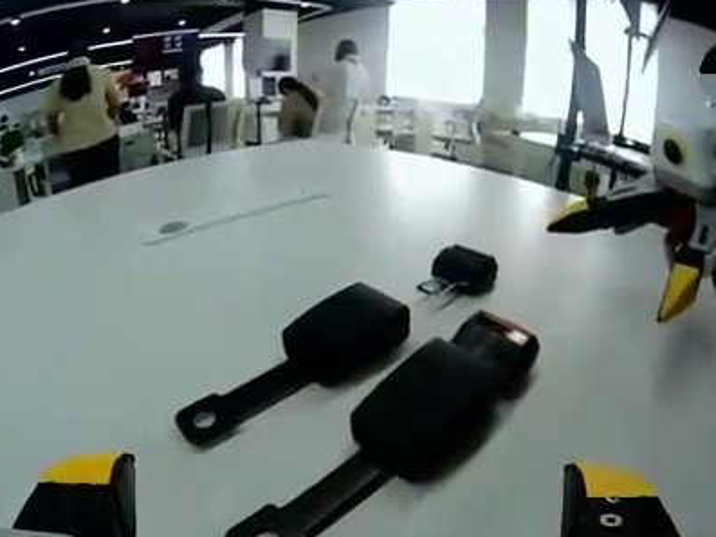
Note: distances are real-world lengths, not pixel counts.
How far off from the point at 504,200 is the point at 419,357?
0.477 metres

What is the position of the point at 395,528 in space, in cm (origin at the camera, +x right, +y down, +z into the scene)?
(1.8, 11.6, 14.0)

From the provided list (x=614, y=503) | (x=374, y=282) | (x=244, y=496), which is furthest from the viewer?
(x=374, y=282)

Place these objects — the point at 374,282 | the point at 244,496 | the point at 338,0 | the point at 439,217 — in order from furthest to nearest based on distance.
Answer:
the point at 338,0
the point at 439,217
the point at 374,282
the point at 244,496

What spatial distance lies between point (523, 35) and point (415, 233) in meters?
4.474

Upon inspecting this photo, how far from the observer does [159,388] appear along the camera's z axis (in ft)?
0.679

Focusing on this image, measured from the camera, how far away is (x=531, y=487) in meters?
0.156

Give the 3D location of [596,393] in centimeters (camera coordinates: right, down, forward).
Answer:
(16.3, 8.3, 21.2)

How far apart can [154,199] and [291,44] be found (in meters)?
5.480

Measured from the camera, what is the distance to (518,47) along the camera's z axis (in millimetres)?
3602

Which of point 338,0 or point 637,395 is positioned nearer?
point 637,395

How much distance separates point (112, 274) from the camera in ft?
1.079

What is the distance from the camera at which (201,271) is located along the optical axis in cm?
34.5

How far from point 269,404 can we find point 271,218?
314mm

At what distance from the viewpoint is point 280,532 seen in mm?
131

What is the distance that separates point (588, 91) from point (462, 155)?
3330 millimetres

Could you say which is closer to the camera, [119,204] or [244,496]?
[244,496]

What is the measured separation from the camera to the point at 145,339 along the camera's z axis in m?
0.247

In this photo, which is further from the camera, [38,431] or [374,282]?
[374,282]

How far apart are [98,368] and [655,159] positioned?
18.96 inches

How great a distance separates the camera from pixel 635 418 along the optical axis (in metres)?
0.187

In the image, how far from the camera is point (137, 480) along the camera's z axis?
0.147 metres

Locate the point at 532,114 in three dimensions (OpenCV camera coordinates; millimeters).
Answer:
(2007, -1763, 3766)
